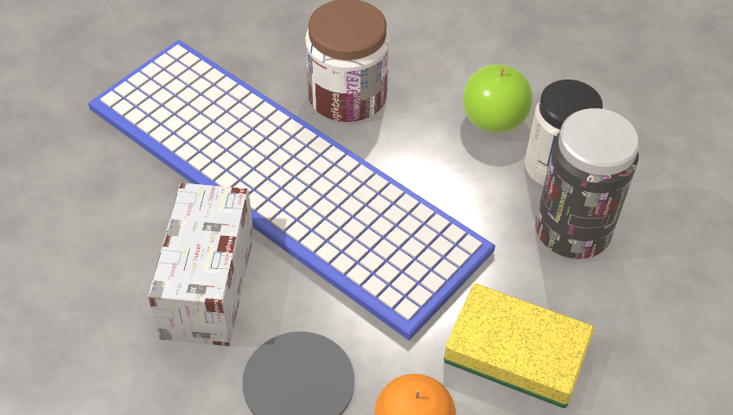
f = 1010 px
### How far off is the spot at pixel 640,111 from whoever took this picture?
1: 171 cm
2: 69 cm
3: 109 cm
3

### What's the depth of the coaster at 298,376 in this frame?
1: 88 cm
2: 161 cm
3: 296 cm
1

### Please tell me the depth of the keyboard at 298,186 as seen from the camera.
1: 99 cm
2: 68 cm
1

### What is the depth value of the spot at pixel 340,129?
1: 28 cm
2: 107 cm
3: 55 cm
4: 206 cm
2

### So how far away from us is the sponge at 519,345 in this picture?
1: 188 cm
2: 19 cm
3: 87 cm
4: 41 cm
3

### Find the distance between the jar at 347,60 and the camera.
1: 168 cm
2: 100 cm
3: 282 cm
2

